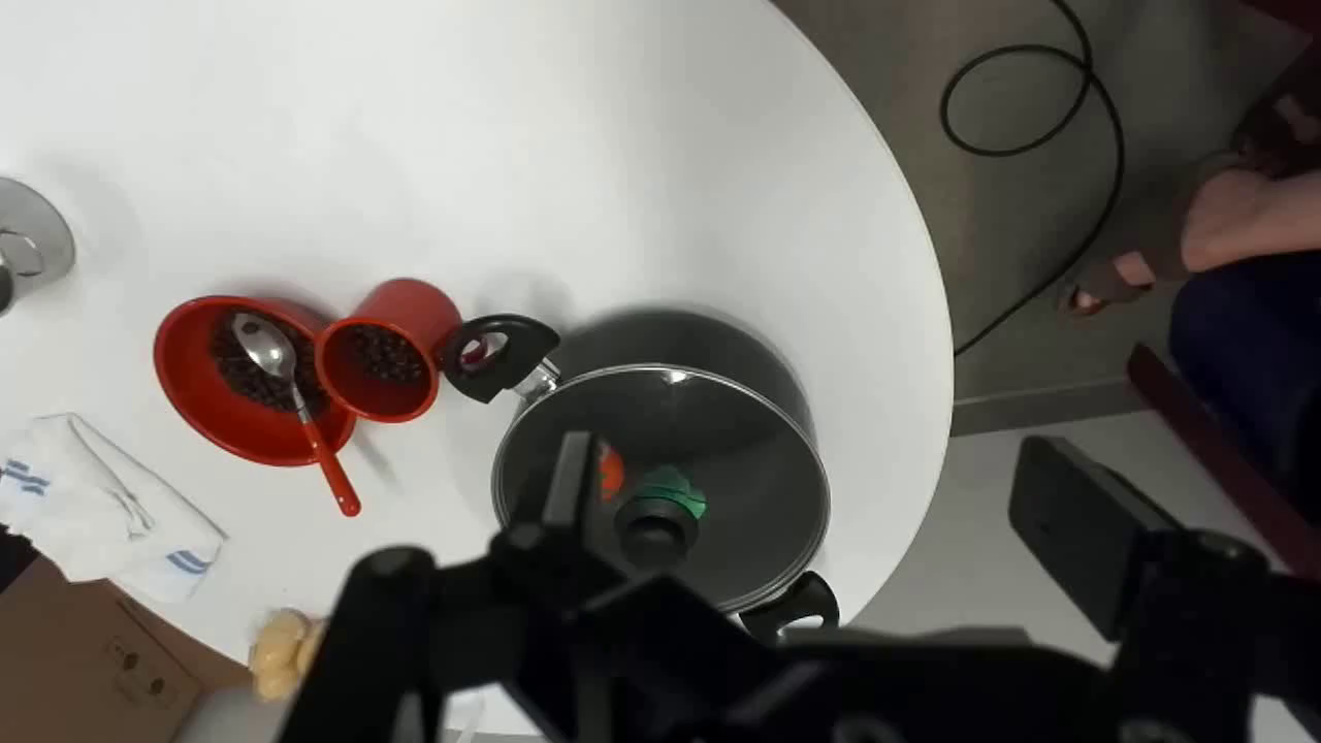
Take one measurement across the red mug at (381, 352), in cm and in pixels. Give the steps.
Actual size ≈ 10.9 cm
Endpoints: (361, 415), (405, 279)
Size in the image = √((405 − 361)² + (415 − 279)²) = 143 px
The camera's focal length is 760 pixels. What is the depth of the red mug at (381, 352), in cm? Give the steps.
Distance from the camera = focal length × actual size / size in the image = 760 × 10.9 / 143 = 57.9 cm
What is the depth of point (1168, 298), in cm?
143.1
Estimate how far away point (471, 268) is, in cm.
58.6
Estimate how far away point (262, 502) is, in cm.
74.2
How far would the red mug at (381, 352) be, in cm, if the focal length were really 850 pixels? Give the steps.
Distance from the camera = focal length × actual size / size in the image = 850 × 10.9 / 143 = 64.8 cm
